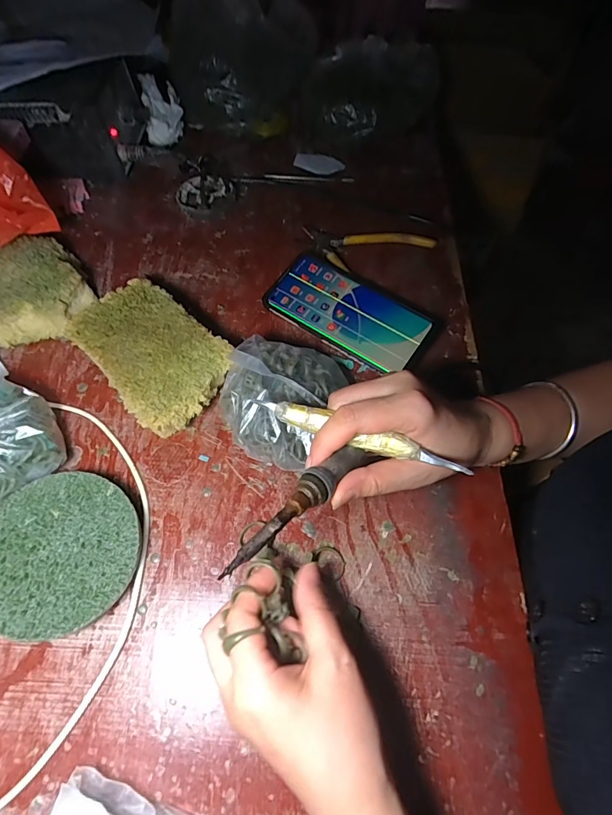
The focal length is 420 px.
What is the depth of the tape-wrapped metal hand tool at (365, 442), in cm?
28.2
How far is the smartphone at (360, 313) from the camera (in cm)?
41.9
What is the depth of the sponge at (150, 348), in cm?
37.3
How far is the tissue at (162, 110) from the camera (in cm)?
55.1
